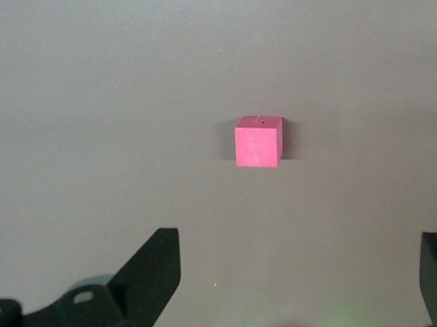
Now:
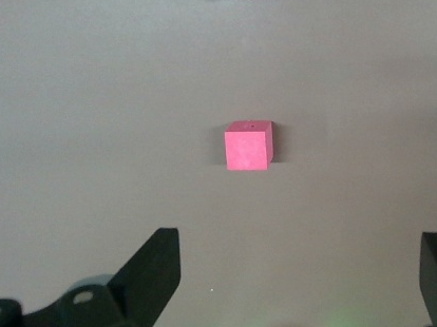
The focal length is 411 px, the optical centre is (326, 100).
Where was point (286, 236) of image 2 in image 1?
[292, 234]
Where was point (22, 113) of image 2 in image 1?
[26, 100]
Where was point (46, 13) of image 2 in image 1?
out of view
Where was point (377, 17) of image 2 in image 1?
[395, 15]
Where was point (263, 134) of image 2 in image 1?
[274, 131]
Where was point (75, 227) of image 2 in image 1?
[78, 218]
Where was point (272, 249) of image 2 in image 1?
[278, 246]
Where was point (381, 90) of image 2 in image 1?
[395, 89]
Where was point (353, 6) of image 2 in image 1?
[370, 3]
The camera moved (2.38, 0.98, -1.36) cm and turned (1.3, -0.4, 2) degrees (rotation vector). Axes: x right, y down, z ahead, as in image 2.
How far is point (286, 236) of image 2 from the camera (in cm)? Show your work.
In image 1: (292, 234)
Lens distortion: small
Corrected for the turn = (292, 234) rotated by (-1.3, 0.4, -2) degrees = (300, 245)
Shift in x = 300 - 286 = 14 px
Pixels from centre = 300 - 326 = -26 px
Depth = (focal length · move right - pixels from centre · move ahead) / shift = (411 · 2.38 - (-26) · (-1.36)) / 14 = (978.18 - 35.36) / 14 = 942.82 / 14 = 67.3 cm
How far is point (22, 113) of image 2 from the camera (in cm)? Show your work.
In image 1: (26, 100)
Lens distortion: small
Corrected for the turn = (26, 100) rotated by (-1.3, 0.4, -2) degrees = (31, 120)
Shift in x = 31 - 22 = 9 px, too small to triangulate
Depth by eye ≈ 64.8 cm
